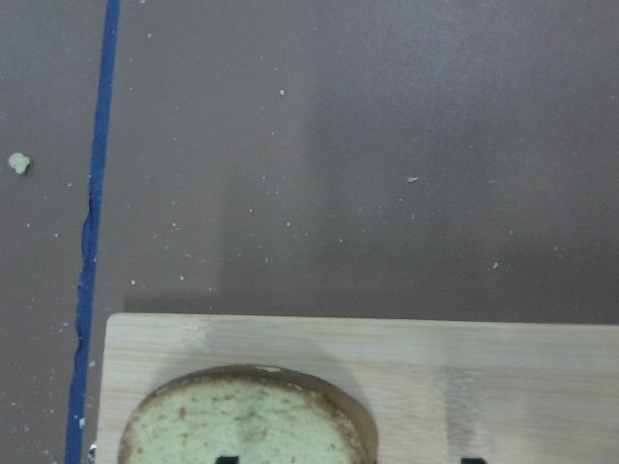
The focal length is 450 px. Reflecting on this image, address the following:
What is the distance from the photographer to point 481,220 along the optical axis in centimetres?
19.2

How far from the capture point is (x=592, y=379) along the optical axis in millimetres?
158

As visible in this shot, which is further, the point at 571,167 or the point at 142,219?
the point at 142,219

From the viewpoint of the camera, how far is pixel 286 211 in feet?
0.714

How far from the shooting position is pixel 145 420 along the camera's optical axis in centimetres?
17.8

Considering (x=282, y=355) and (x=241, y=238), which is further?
(x=241, y=238)

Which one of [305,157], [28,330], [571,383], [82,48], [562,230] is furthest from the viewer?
[82,48]

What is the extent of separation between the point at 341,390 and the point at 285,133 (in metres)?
0.124

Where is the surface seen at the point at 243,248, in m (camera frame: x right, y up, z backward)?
(-0.033, -0.009, -0.221)

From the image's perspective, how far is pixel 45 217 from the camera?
0.256m

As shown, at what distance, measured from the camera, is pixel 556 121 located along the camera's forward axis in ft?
0.625

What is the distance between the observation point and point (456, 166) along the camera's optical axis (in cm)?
19.9

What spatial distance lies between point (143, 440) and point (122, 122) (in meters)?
0.168

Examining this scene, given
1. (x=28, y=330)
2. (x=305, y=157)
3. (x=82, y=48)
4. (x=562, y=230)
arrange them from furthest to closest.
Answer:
(x=82, y=48)
(x=28, y=330)
(x=305, y=157)
(x=562, y=230)

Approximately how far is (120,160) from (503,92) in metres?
0.199

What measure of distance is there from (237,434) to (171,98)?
17.6cm

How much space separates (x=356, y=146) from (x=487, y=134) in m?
0.059

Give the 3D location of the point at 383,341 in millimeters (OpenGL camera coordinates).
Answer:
(29, -45, -180)

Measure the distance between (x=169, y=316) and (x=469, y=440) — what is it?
13.7 centimetres

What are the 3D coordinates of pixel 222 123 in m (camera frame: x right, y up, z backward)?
(-0.046, 0.056, -0.235)

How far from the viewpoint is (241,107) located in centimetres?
23.3

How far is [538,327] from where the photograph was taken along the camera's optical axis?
166 millimetres

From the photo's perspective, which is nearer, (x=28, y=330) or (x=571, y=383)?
(x=571, y=383)
